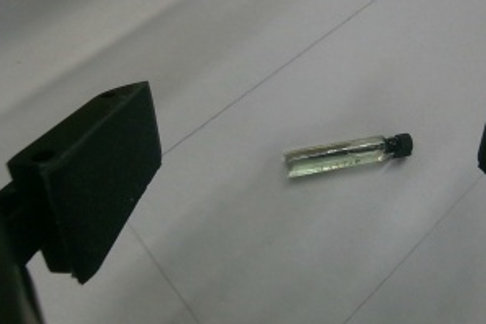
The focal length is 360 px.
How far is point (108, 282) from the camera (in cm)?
12.5
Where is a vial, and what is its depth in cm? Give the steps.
Location: (318, 158)
Opposite edges: (288, 164), (412, 143)
Size in the image = √((412 - 288)² + (164 - 143)²) = 126 px
Actual size ≈ 5.0 cm
Depth = focal length × actual size / size in the image = 360 × 5.0 / 126 = 14.3 cm
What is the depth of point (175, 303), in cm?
12.4
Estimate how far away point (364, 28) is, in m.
0.170
